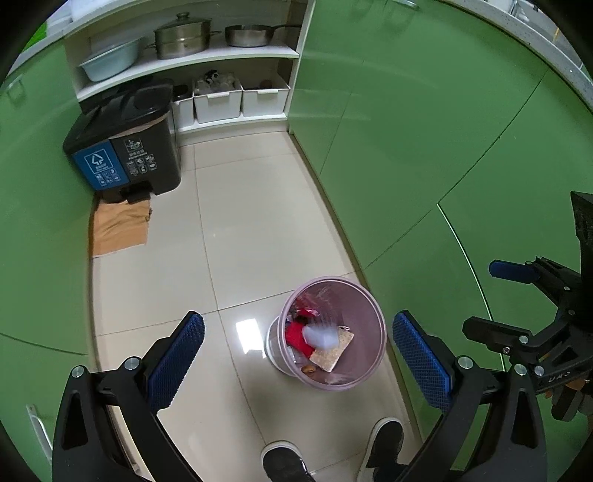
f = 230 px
**Question:** For this photo, is the spot at pixel (331, 301) or the spot at pixel (244, 159) closer to the camera?
**Answer:** spot at pixel (331, 301)

**Question:** What's the z-distance of the black bin at pixel (122, 148) from the camera (centimeters)? Number only.
**Answer:** 48.7

**Question:** Depth to the spot at pixel (425, 90), please. (in centimeters) Number only.
**Answer:** 29.6

**Question:** How far is the spot at pixel (120, 129) from me, looking through this camera (centimeters)? Number only.
**Answer:** 42.7

**Question:** Would you say the spot at pixel (463, 336) sits under 20 cm away from the camera?
**Answer:** no

**Question:** Tell me how far into the scene the spot at pixel (335, 160) sits, measured from the camera. (in centimeters) Number only.
**Answer:** 67.8

